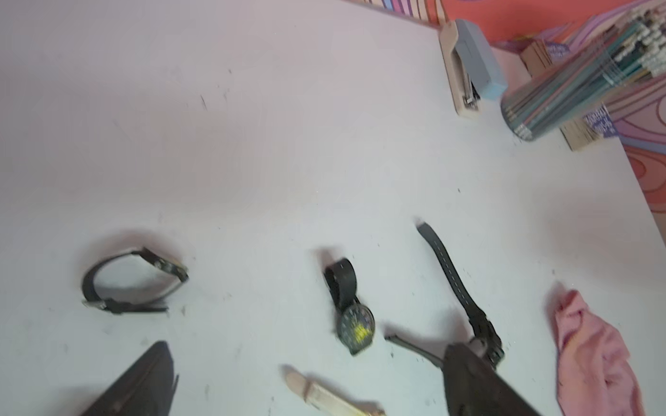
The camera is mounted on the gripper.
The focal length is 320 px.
Is the spot at pixel (109, 398) located more distant from the camera compared to the spot at pixel (549, 243)? no
camera to the spot at pixel (213, 353) distance pls
Roughly is fine. Tell me briefly. About 273 millimeters.
how far between the spot at pixel (190, 149) and the spot at pixel (549, 243)
Roughly is fine. Tell me briefly. About 505 millimeters, straight-line.
